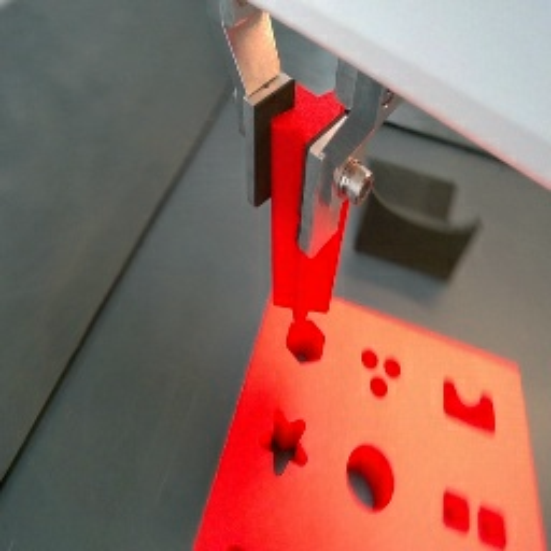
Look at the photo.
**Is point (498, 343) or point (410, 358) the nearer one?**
point (410, 358)

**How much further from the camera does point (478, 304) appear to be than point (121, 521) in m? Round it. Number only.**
0.13

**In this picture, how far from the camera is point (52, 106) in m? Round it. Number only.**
0.34

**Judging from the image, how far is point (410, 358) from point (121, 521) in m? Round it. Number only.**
0.26

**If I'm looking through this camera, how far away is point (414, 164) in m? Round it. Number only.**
0.51

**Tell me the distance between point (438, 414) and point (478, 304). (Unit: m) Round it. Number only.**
0.17

